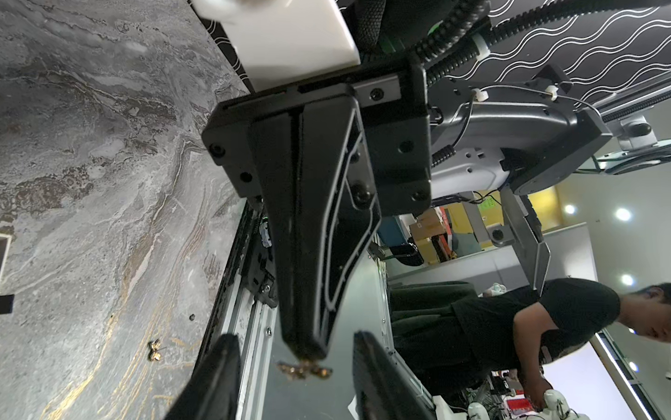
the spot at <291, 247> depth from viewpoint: 104 millimetres
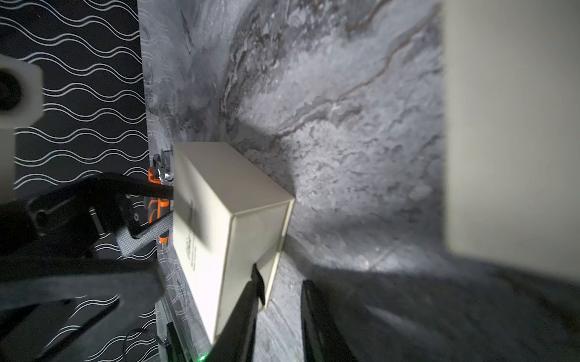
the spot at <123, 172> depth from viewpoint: 475 millimetres
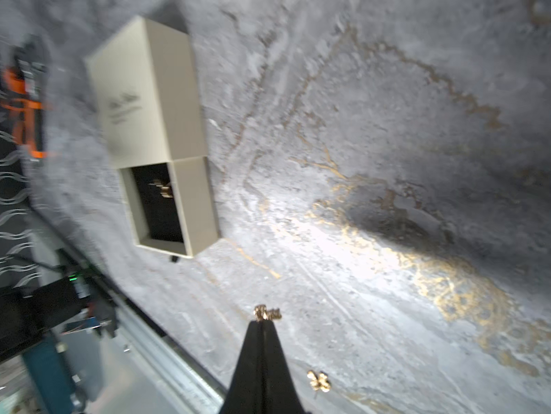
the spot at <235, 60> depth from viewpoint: 145 millimetres
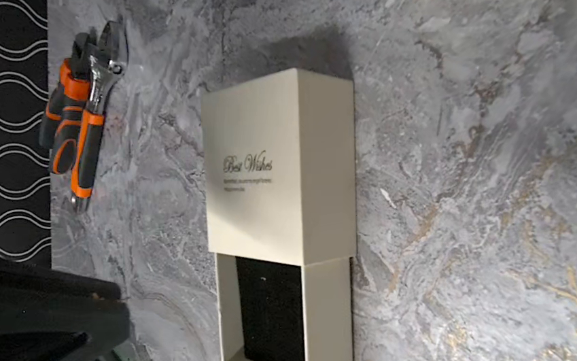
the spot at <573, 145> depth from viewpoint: 143 millimetres
